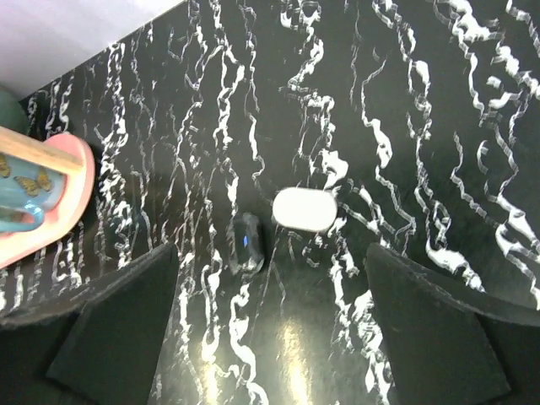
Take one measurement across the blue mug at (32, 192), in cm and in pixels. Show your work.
True size ≈ 9.2 cm
Edges: (32, 163), (32, 229)
Size in the image = 229 - 163 = 66 px
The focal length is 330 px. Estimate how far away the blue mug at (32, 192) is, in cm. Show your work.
Distance from the camera = focal length · true size / size in the image = 330 · 9.2 / 66 = 46.0 cm
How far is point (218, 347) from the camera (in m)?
0.36
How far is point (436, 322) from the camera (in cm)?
8.4
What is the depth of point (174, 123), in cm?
47.0
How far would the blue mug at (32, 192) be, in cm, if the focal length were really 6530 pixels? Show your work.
Distance from the camera = focal length · true size / size in the image = 6530 · 9.2 / 66 = 910.2 cm
